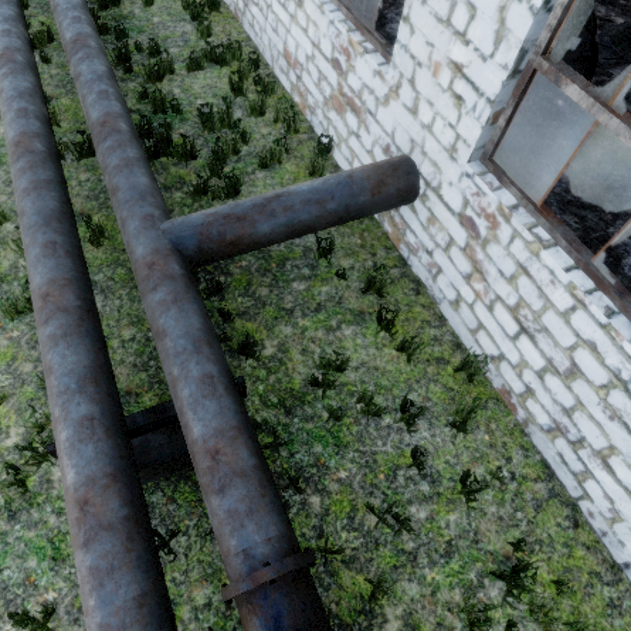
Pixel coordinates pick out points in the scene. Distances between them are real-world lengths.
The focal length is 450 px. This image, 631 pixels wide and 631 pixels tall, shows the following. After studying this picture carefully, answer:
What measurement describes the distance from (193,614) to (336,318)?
11.6 feet

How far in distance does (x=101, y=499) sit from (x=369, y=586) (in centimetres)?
260

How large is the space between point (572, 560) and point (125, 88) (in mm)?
9330

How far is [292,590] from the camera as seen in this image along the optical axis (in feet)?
9.97

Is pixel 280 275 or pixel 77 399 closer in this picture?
pixel 77 399

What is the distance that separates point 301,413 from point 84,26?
21.4 ft

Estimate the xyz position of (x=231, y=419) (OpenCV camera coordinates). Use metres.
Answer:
(-0.70, 0.86, 3.65)

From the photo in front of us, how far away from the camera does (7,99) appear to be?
18.3 ft

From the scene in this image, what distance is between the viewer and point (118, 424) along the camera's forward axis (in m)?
3.63

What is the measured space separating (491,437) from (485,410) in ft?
1.02

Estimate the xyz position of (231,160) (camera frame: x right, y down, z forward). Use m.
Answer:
(-1.36, -2.43, 7.17)

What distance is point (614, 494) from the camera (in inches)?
172

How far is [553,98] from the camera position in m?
6.95

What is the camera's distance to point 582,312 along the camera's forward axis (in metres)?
4.09

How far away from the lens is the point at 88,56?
6.17 metres

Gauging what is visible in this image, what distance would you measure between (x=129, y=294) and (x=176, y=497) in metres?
2.66

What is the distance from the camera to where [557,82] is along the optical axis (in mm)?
3832

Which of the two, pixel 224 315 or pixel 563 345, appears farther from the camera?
pixel 224 315

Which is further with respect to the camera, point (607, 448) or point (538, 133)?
point (538, 133)

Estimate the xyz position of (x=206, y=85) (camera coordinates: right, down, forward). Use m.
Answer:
(-2.01, -4.13, 8.18)

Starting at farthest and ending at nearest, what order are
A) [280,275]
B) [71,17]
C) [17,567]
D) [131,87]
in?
[131,87]
[71,17]
[280,275]
[17,567]

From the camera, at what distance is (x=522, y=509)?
4.77m

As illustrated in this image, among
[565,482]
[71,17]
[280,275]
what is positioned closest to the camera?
[565,482]
